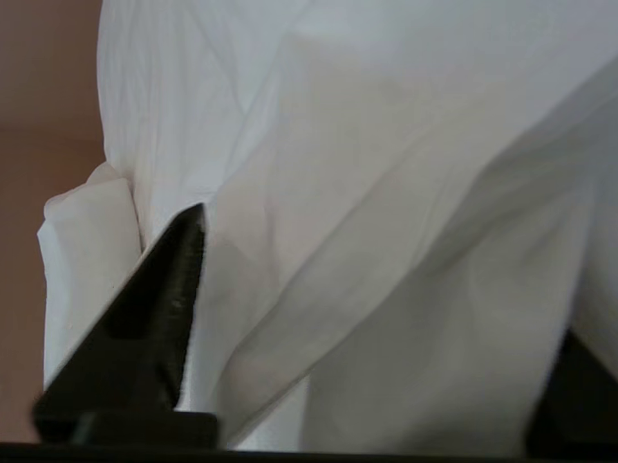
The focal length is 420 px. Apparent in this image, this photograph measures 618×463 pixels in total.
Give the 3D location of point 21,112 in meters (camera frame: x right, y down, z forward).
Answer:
(-1.349, -0.562, 1.881)

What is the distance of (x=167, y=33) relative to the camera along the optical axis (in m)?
0.573

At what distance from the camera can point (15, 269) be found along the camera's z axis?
1592 mm

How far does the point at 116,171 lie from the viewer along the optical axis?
837 mm

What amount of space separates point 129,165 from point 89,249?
21.2cm

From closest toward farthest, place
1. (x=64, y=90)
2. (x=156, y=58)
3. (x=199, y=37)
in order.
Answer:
(x=199, y=37)
(x=156, y=58)
(x=64, y=90)

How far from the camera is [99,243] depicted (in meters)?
0.656

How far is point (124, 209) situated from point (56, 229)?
4.45 inches

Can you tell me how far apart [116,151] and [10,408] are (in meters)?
1.043

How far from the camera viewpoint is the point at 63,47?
1.745m

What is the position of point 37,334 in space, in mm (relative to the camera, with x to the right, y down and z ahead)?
(-987, 376, 1452)

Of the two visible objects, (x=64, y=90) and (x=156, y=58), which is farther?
(x=64, y=90)

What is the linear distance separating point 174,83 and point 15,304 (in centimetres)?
142.9

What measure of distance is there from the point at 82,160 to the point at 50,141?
0.181 m

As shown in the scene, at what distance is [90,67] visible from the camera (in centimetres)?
185.3

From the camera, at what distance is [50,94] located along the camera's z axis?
74.09 inches

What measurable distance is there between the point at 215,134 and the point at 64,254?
1.215 ft

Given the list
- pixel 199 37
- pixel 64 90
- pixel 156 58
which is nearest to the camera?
pixel 199 37

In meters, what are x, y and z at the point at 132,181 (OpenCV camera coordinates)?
(-0.331, -0.095, 0.767)

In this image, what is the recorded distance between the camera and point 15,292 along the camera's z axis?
60.65 inches

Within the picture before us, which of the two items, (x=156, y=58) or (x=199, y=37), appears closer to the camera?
(x=199, y=37)

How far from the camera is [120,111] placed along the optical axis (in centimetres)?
87.4
